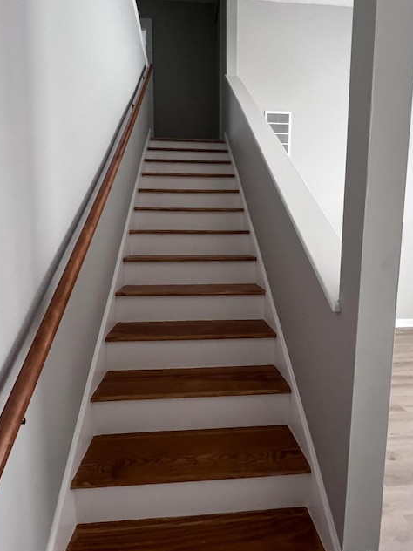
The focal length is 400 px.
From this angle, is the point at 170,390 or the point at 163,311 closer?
the point at 170,390

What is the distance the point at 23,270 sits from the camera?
1.02 metres

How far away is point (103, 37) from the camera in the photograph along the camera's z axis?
5.97ft

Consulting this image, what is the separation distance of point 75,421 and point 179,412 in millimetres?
428

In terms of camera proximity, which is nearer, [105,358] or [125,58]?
[105,358]

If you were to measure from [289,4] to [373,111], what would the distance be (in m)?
3.84

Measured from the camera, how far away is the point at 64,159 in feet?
4.33

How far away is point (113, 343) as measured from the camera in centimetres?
190

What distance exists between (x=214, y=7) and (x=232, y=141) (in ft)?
8.32

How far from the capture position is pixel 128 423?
1678 mm

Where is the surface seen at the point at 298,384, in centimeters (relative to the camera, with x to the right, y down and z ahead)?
(38, 45, 165)

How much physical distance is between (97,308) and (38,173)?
816 millimetres

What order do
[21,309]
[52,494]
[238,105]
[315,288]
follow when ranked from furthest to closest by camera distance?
[238,105]
[315,288]
[52,494]
[21,309]

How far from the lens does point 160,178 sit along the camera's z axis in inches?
125

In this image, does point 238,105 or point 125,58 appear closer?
point 125,58

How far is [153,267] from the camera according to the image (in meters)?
2.38

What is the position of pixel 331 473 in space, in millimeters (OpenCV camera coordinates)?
(416, 659, 1324)

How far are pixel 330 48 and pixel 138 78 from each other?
2.32 m

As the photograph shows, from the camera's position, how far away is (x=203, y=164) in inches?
136

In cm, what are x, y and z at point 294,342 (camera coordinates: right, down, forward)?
(38, 29, 173)

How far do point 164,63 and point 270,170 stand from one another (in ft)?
12.7

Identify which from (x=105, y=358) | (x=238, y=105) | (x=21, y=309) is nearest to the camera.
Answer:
(x=21, y=309)

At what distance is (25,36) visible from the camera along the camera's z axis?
39.5 inches
